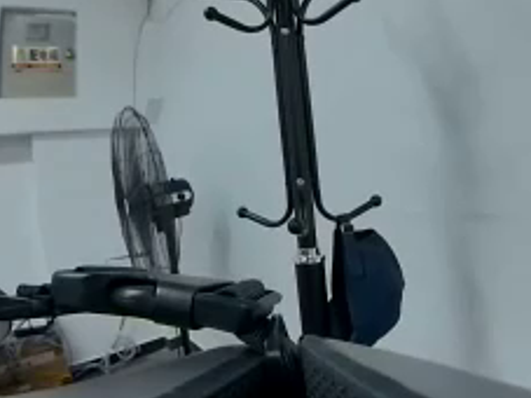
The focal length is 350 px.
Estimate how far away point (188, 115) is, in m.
1.953
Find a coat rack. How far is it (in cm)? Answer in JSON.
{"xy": [286, 12], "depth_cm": 57.7}
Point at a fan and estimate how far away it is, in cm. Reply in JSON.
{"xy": [150, 200], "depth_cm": 148.2}
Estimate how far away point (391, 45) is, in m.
0.919
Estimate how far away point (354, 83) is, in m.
1.027
